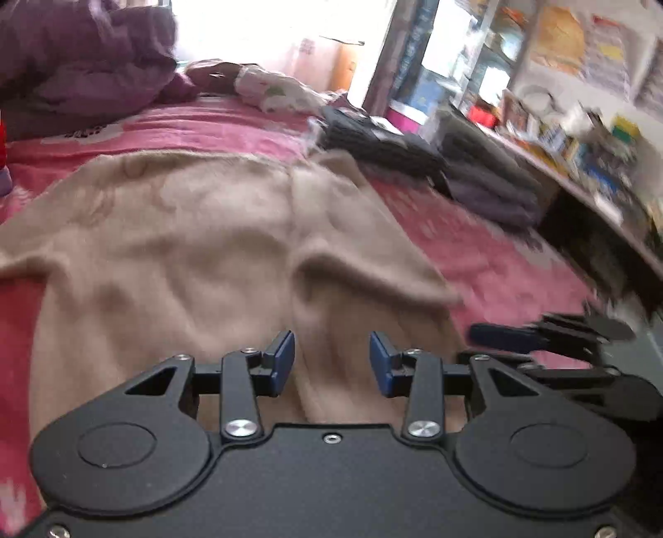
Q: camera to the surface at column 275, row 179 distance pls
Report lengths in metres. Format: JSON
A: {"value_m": 0.36}
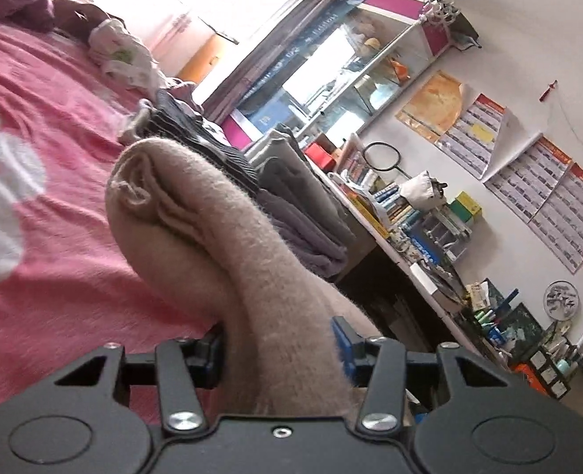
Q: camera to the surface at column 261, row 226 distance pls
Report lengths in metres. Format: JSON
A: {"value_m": 0.12}
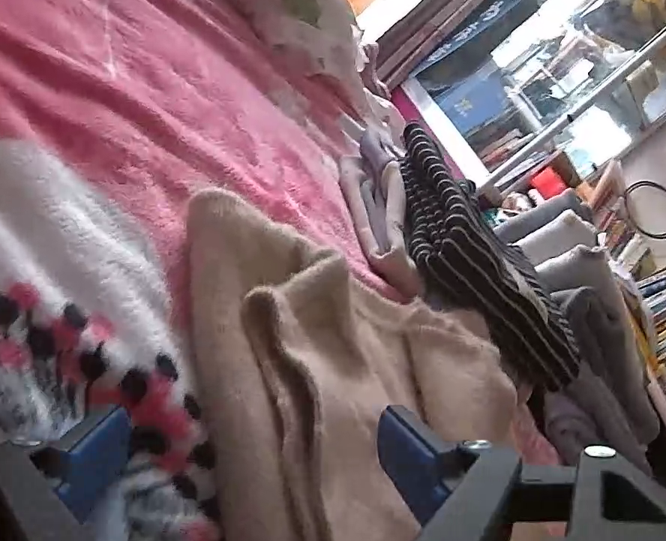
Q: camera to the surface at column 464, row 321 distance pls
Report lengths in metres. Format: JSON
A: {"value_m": 0.34}
